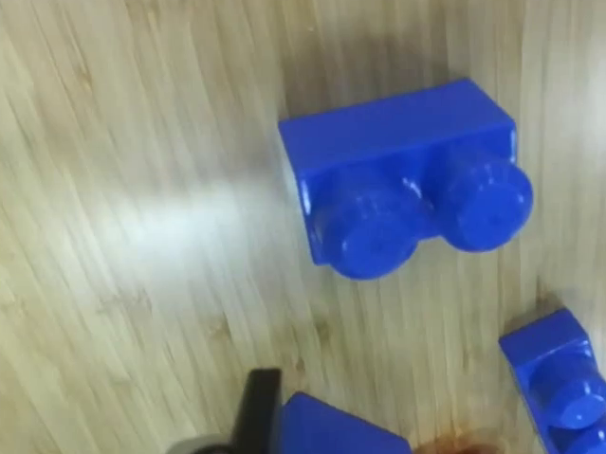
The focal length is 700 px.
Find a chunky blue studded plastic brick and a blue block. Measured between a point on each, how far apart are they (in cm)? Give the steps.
Chunky blue studded plastic brick: pixel (326, 438), depth ~ 27.2 cm
Blue block: pixel (407, 171), depth ~ 18.1 cm
Difference in the image plane ~ 8.9 cm
Depth difference = 27.2 - 18.1 = 9.1 cm
Straight-line distance = sqrt(difference in the image plane**2 + depth difference**2) = sqrt(8.9**2 + 9.1**2) = 12.7 cm
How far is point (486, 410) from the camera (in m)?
0.314
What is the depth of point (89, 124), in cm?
20.7
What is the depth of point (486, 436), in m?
0.324
